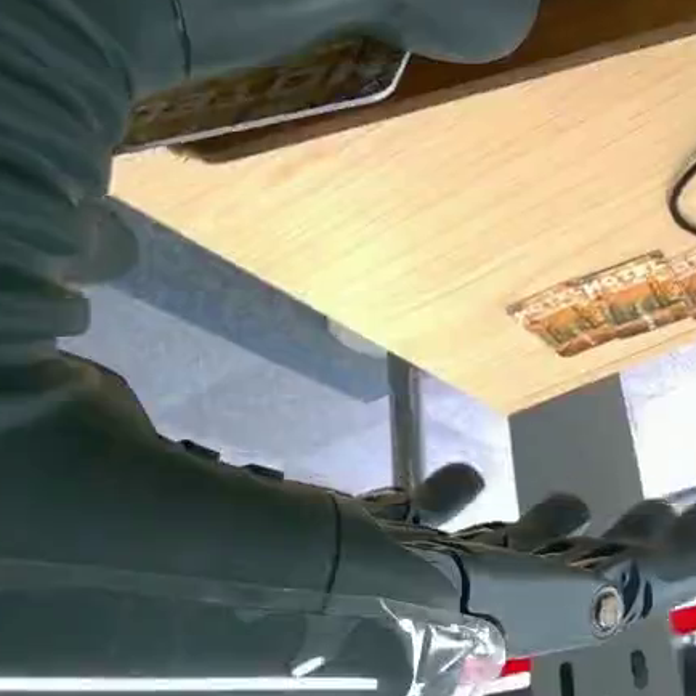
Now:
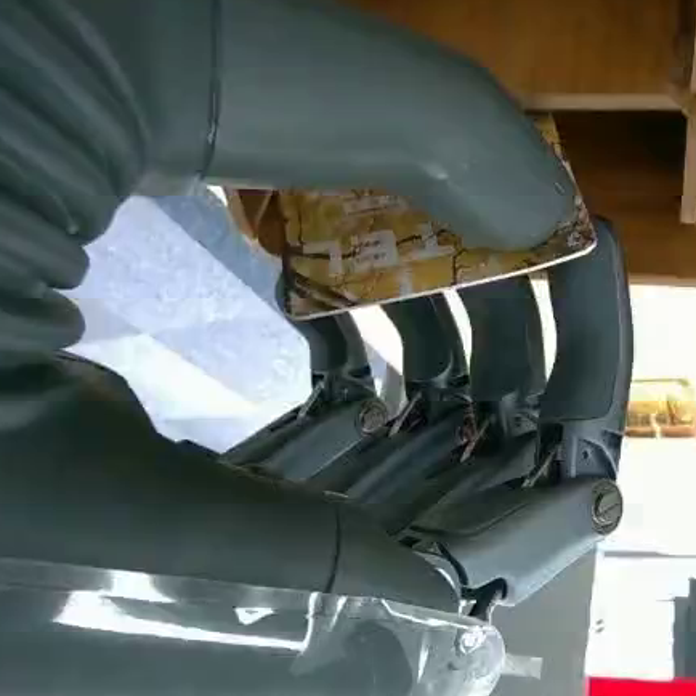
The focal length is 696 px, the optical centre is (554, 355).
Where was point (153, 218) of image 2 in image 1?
[112, 302]
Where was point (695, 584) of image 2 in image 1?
out of view
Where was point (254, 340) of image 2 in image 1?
[252, 394]
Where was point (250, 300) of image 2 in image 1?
[235, 355]
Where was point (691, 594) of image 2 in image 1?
out of view
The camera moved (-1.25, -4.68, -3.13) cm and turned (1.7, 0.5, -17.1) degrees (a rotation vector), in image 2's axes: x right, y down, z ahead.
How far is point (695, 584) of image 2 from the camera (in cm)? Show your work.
Match in image 1: out of view, so can't triangulate
Estimated depth ≈ 339.0 cm
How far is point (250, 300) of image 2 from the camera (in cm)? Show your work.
Match in image 1: (235, 355)
Lens distortion: small
With the camera's turn undone = (235, 355) rotated by (-1.7, -0.5, 17.1) degrees = (239, 280)
Disparity in y = 280 - 300 = -20 px
Pixels from centre = 280 - 355 = -75 px
Depth = (focal length * move down - pixels from centre * move ahead) / disparity = (696 * (-4.68) - (-75) * (-3.13)) / (-20) = (-3257.28 - 234.75) / (-20) = -3492.03 / (-20) = 174.6 cm
